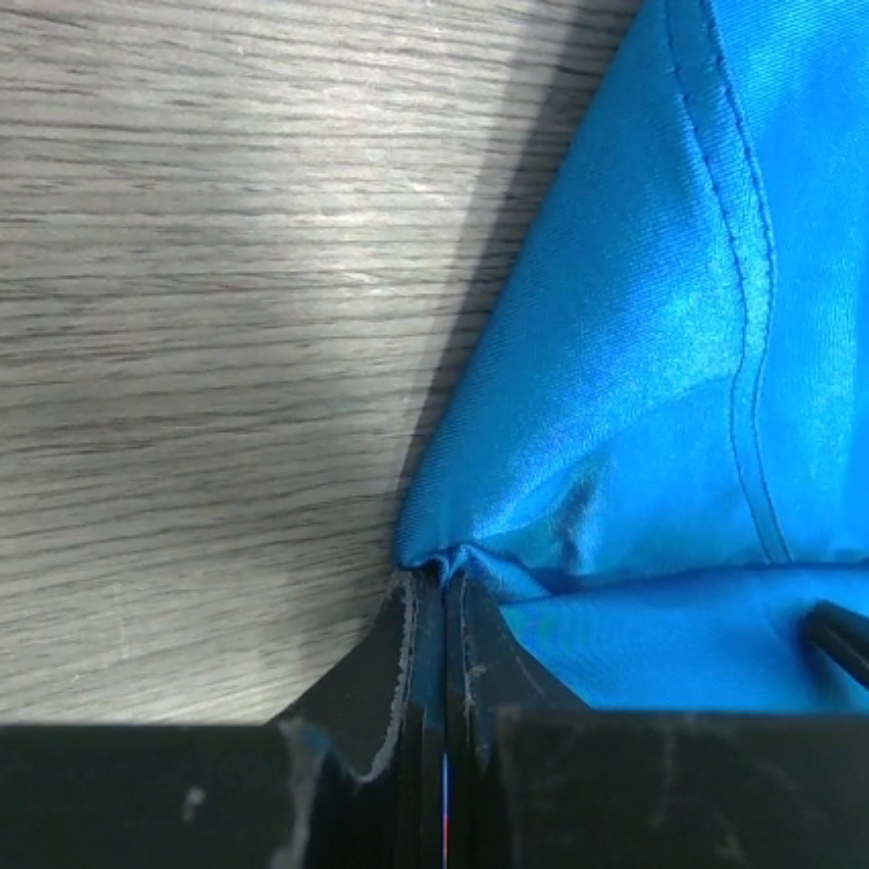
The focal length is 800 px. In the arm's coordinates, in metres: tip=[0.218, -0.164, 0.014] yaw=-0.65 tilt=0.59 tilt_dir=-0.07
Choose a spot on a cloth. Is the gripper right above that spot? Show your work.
Cloth: at (786, 368)
Spot straight below the gripper: (428, 577)
Offset right in the picture ≈ 0.087 m
Offset up in the picture ≈ 0.026 m
Picture right, in the arm's axes = (cos(yaw), sin(yaw)) = (cos(-0.65), sin(-0.65)) = (0.796, -0.605)
Picture up, in the arm's axes = (-sin(yaw), cos(yaw)) = (0.605, 0.796)
Move = offset right × picture right + offset up × picture up = 0.087 × (0.796, -0.605) + 0.026 × (0.605, 0.796) = (0.085, -0.032) m
Goal = tip + move = (0.218, -0.164) + (0.085, -0.032) = (0.303, -0.196) m
Length of the move = √(0.085² + (-0.032)²) = 0.091 m
Lined up (within 0.02 m)? 0.091 ≥ 0.02, so no
